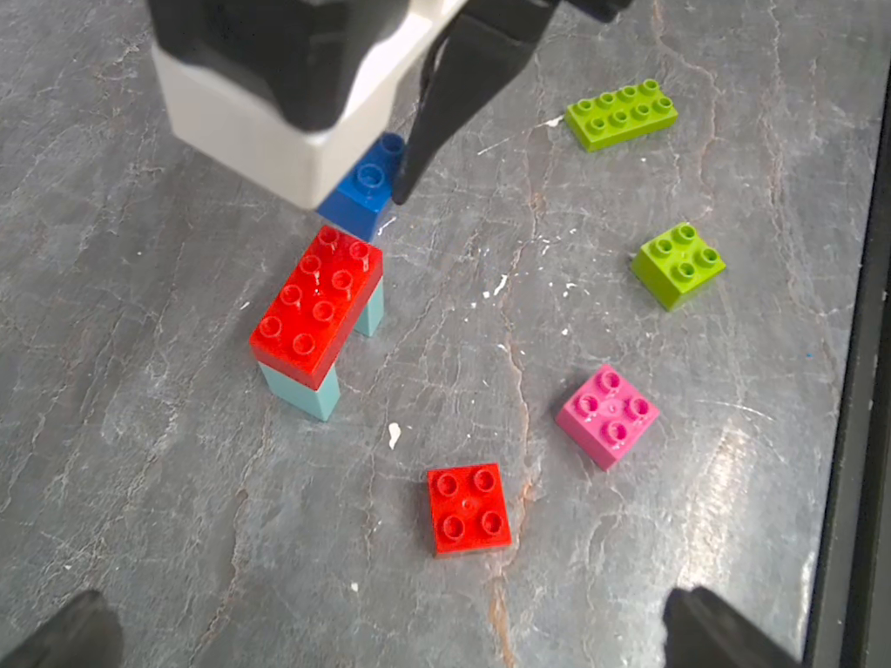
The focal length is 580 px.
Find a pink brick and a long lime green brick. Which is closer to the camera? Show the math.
Pink brick: at (607, 416), depth ~ 26.8 cm
Long lime green brick: at (631, 111), depth ~ 37.3 cm
Depths: 26.8 < 37.3
Closer: pink brick
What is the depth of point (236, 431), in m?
0.28
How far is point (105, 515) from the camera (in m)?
0.27
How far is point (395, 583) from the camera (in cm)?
25.3
